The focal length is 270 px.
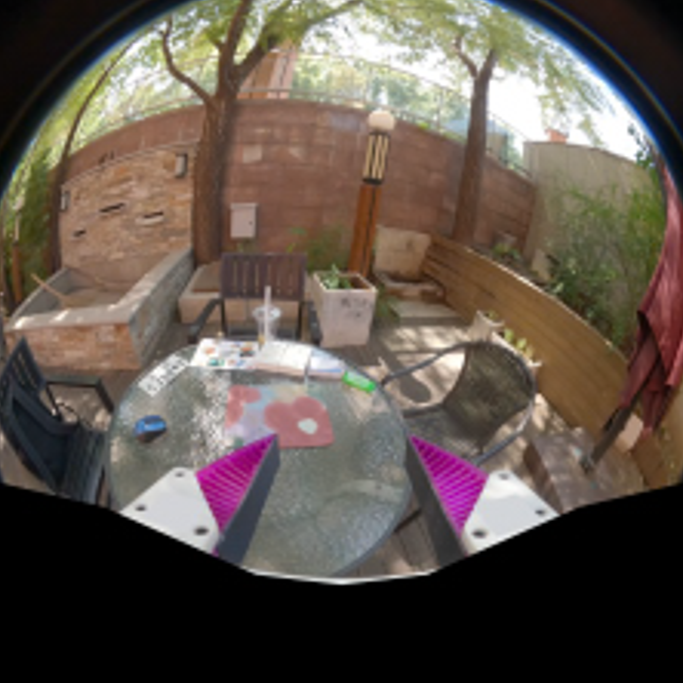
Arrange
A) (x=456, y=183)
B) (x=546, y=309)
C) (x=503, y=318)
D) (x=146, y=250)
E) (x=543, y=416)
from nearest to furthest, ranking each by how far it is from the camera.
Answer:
(x=543, y=416) < (x=546, y=309) < (x=503, y=318) < (x=146, y=250) < (x=456, y=183)

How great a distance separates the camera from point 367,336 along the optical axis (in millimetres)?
2310

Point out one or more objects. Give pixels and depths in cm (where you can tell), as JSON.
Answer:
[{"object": "wooden bench", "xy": [552, 330], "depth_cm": 188.2}, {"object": "clear glass", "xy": [266, 315]}, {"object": "brick wall", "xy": [290, 183], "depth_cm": 296.2}, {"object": "white planter", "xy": [343, 306], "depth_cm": 202.0}, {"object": "round glass table", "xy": [336, 459]}]

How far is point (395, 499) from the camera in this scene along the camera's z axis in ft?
1.553

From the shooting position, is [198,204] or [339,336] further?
[198,204]

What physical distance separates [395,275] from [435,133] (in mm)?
2353

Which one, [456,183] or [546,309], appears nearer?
[546,309]

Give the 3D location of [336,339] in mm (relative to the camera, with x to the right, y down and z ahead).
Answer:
(-37, -13, 2196)

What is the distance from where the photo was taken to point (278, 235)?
10.787 feet

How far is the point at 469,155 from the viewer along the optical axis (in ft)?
8.582

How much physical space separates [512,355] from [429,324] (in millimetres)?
1932

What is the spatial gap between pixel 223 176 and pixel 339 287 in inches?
88.52

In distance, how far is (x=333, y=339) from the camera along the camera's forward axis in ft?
7.160

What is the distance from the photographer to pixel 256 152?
2.606m

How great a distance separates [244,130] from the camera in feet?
7.813

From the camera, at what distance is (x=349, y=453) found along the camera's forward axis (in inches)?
22.28

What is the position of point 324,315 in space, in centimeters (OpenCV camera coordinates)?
(-12.7, -19.7, 202.3)

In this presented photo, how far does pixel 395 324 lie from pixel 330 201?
6.144 feet
